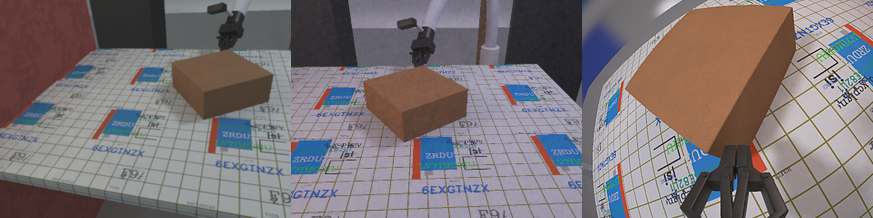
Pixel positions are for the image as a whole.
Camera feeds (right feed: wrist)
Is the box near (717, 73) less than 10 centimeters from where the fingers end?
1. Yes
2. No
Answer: 1
